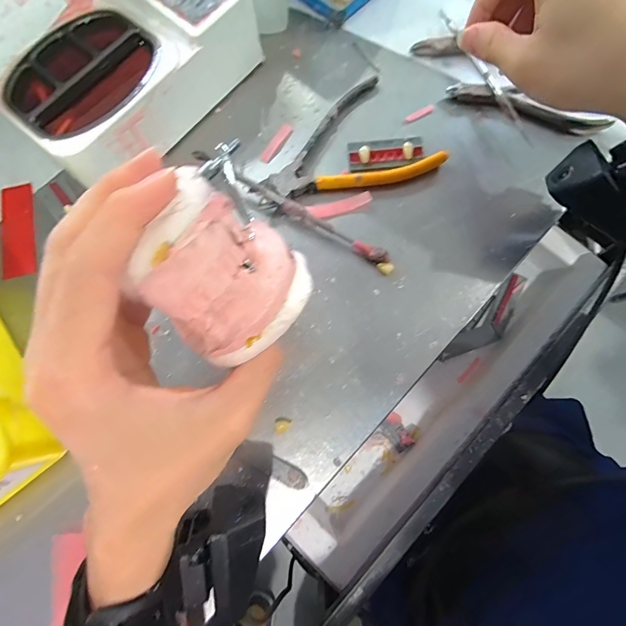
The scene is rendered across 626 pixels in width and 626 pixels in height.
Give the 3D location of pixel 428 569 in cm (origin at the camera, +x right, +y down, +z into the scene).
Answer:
(13.2, 29.4, 41.8)

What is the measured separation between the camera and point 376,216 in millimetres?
279

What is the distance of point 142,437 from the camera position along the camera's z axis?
0.137m

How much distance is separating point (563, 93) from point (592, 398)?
1243 mm

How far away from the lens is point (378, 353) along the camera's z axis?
0.852ft

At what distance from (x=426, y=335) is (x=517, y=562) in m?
0.310

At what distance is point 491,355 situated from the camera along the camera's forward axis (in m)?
0.422

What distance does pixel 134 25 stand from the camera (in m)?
0.271

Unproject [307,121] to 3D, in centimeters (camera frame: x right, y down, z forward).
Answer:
(-0.5, -16.1, 30.7)

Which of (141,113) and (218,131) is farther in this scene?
(218,131)

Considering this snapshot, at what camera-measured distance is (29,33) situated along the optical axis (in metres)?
0.296

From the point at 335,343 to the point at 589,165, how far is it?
0.608 ft

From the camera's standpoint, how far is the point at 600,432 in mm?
1107

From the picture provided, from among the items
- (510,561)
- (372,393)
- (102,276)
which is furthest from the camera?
(510,561)

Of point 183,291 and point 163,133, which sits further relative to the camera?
point 163,133

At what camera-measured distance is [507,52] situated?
227 mm

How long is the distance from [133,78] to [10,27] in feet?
0.405

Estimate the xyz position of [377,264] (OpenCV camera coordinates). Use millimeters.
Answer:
(48, -36, 273)

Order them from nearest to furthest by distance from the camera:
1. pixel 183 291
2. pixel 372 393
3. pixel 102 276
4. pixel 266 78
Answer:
pixel 102 276 → pixel 183 291 → pixel 372 393 → pixel 266 78

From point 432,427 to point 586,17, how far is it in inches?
13.80

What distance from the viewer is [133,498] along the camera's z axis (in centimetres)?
14.7

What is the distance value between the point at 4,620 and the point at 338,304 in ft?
0.940
